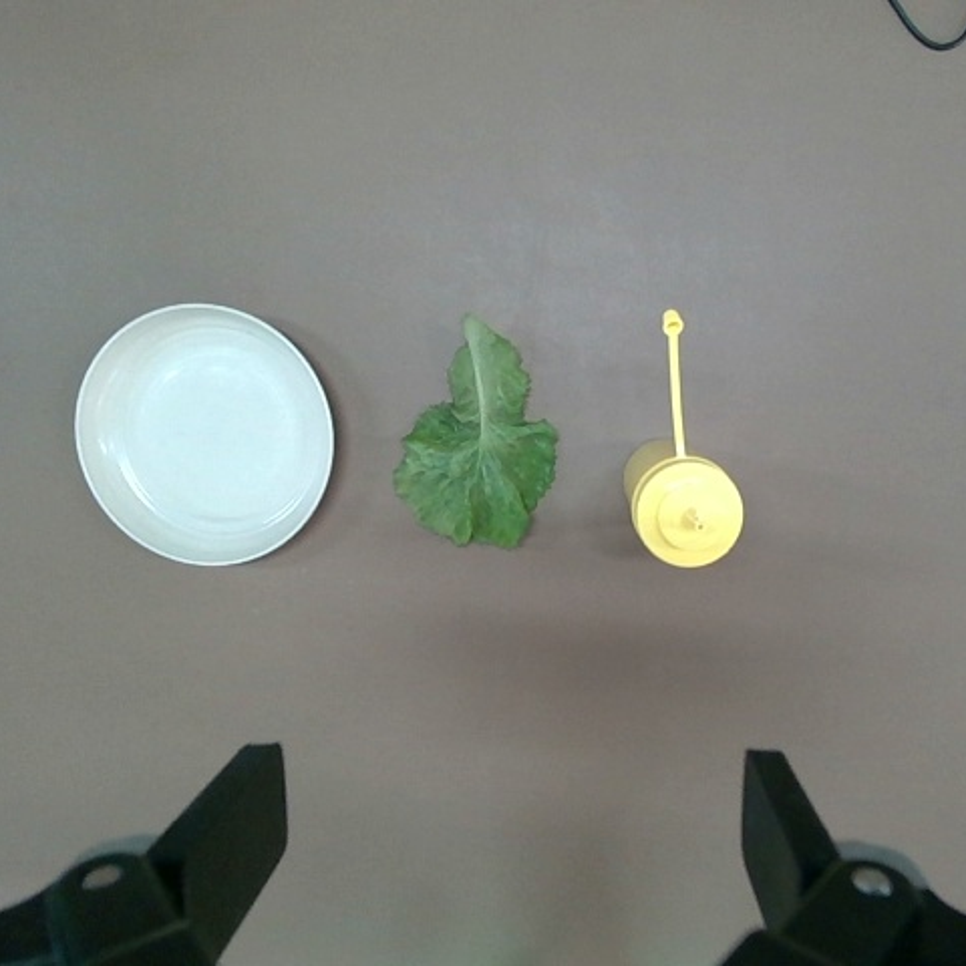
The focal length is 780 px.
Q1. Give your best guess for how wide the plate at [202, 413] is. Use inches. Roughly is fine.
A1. 8

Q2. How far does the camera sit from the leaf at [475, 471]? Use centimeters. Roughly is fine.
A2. 60

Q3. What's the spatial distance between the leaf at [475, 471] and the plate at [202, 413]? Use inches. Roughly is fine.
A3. 9

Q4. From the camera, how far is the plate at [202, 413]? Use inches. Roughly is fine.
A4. 24

